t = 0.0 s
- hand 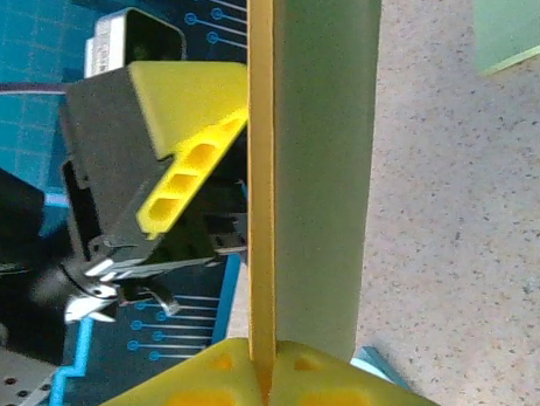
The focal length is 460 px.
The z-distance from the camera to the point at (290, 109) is four inches.
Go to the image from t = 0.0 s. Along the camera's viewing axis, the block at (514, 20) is twelve inches out.
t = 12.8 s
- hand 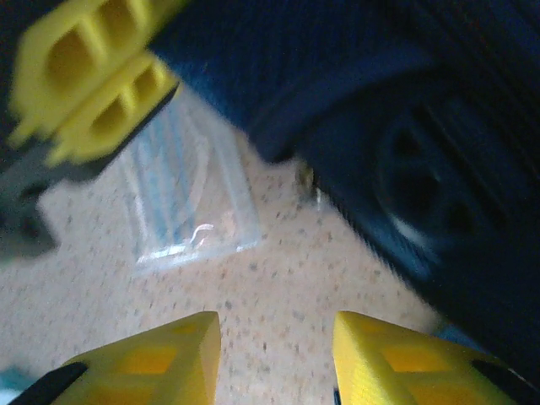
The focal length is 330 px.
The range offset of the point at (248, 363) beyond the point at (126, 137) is four inches.
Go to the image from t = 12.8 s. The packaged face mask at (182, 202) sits eight inches from the camera.
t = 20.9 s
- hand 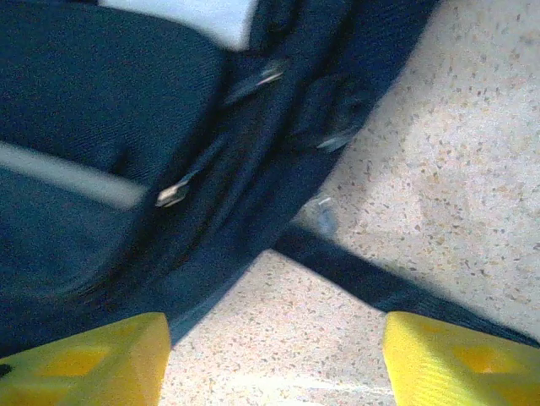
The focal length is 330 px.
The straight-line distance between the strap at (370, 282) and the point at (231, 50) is six inches.
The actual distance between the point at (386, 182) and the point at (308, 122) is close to three inches.
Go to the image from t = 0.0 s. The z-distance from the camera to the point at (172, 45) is ten inches.
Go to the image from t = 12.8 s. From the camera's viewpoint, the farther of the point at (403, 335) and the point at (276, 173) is the point at (276, 173).
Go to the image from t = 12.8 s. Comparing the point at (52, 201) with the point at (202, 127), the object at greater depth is the point at (52, 201).
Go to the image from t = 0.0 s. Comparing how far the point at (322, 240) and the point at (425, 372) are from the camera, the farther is the point at (425, 372).
